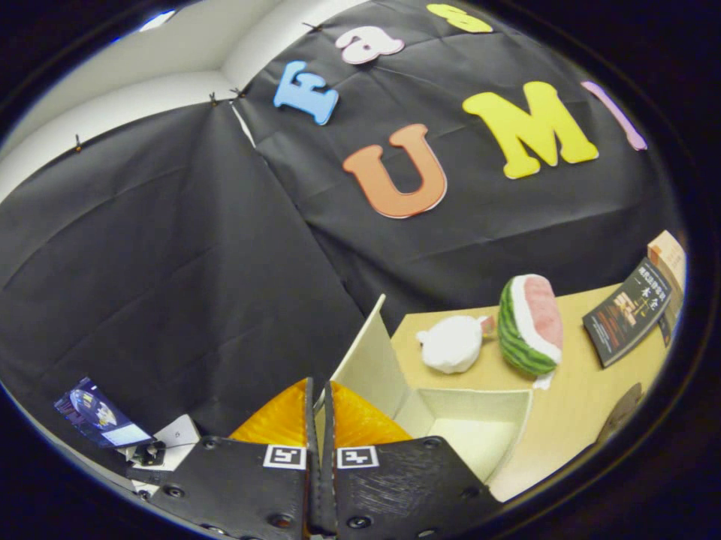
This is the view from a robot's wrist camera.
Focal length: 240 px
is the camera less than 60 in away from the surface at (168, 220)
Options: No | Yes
Yes
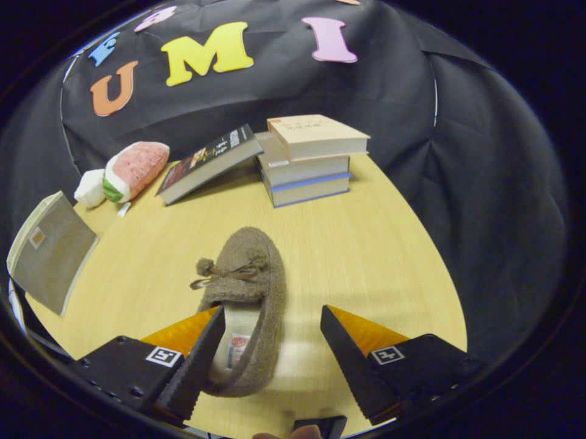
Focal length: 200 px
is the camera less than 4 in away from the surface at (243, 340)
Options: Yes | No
No
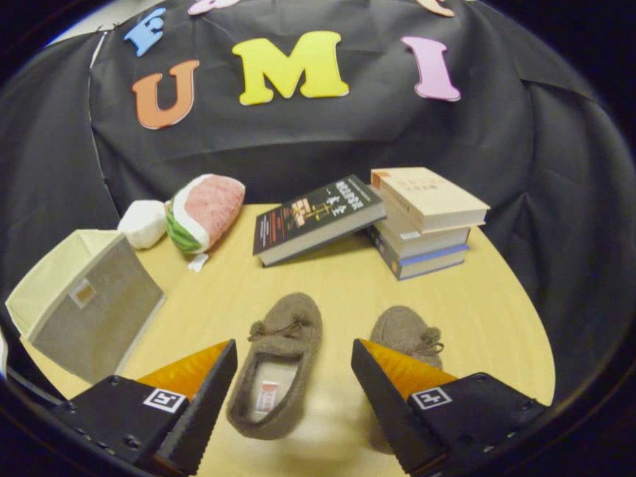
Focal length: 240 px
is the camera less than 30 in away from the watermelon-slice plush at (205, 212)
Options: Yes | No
Yes
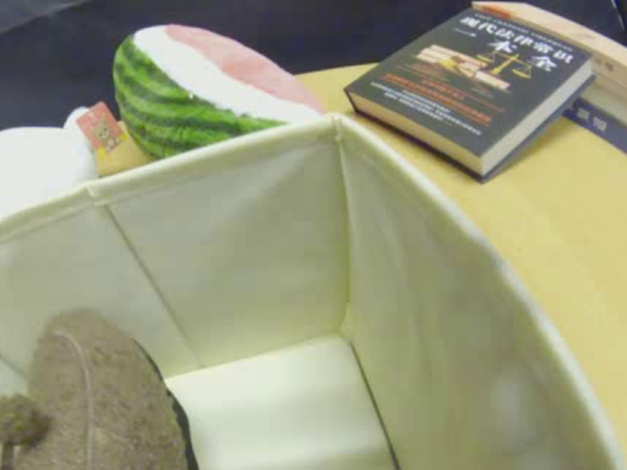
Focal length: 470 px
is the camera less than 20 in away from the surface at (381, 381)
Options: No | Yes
Yes
